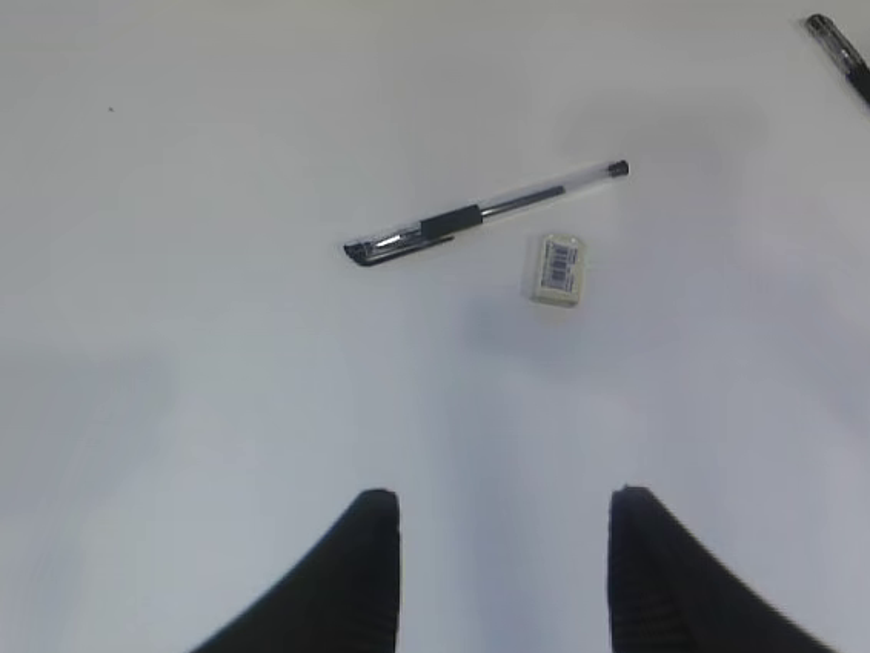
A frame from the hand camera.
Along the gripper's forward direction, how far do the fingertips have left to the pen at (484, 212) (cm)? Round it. 27 cm
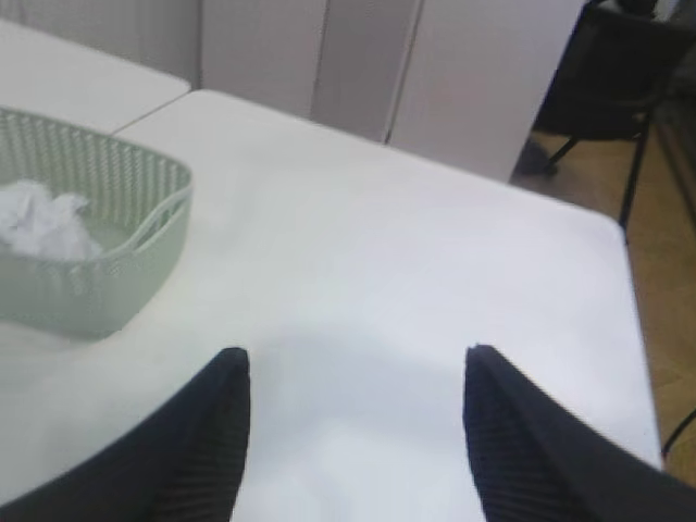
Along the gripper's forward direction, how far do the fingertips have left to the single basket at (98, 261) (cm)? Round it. 20 cm
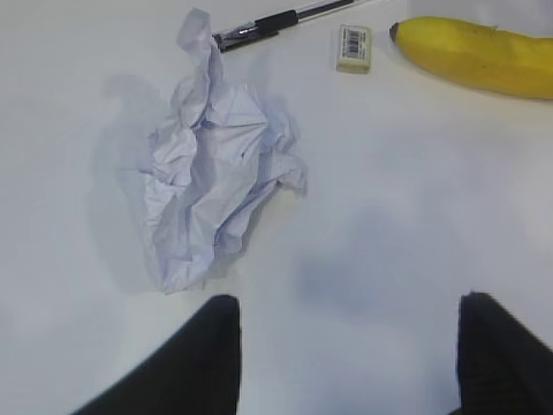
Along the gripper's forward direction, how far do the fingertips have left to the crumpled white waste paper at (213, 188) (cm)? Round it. 18 cm
